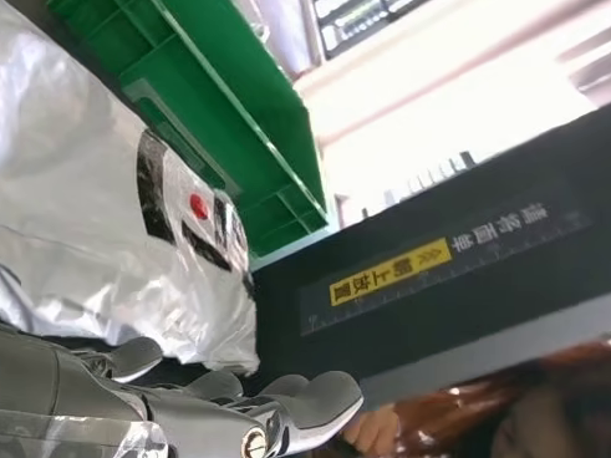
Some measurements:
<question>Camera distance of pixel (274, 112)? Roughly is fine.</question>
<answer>Approximately 0.74 meters</answer>
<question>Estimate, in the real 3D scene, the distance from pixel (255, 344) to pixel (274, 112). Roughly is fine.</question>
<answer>Approximately 0.40 meters</answer>
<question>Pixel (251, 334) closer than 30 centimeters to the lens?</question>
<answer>No</answer>
